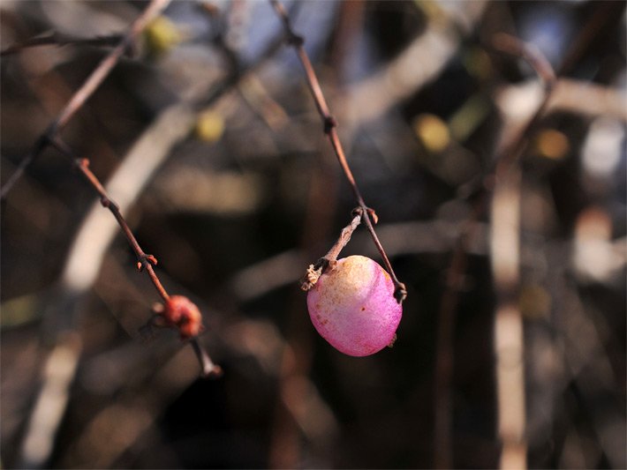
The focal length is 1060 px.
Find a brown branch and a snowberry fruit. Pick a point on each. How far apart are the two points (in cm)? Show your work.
Brown branch: pixel (135, 246), depth ≈ 10.2 cm
Snowberry fruit: pixel (355, 306), depth ≈ 10.1 cm
Offset across the image ≈ 2.2 cm
Depth offset = 10.2 - 10.1 = 0.1 cm
Straight-line distance = sqrt(offset across the image^2 + depth offset^2) = sqrt(2.2^2 + 0.1^2) = 2.2 cm
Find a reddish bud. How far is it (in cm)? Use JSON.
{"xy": [183, 316], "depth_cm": 10.3}
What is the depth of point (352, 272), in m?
0.102
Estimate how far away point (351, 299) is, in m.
0.101
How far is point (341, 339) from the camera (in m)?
0.101
